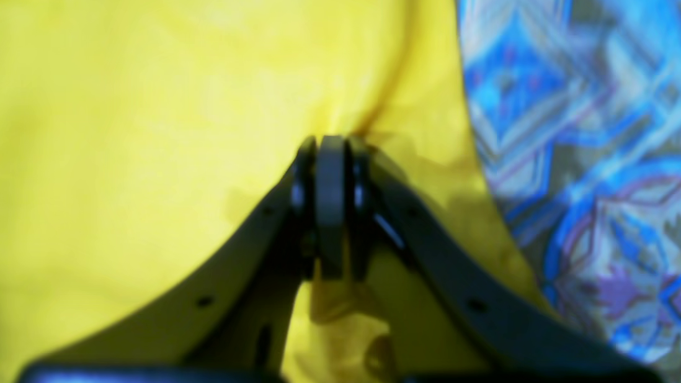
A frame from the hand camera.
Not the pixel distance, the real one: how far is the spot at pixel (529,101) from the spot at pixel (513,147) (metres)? approximately 0.017 metres
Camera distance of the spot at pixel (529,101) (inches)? approximately 4.6 inches
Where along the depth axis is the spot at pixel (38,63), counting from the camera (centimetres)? approximately 15.4 centimetres
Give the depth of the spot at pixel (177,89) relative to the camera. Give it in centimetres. approximately 14.1 centimetres
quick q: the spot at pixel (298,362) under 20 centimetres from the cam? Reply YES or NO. YES
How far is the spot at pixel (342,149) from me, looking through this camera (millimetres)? approximately 96 millimetres
